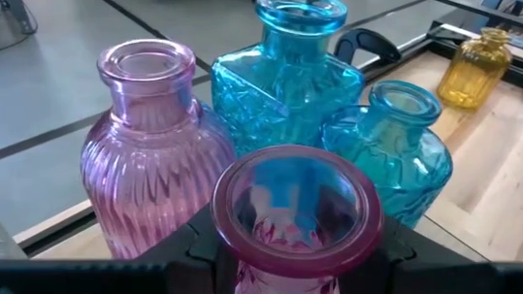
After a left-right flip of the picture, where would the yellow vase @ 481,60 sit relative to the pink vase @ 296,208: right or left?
left
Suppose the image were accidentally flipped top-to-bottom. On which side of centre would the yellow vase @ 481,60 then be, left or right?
right
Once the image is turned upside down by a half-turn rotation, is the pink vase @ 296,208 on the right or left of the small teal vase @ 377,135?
right
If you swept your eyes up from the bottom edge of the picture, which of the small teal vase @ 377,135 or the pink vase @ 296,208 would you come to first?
the pink vase
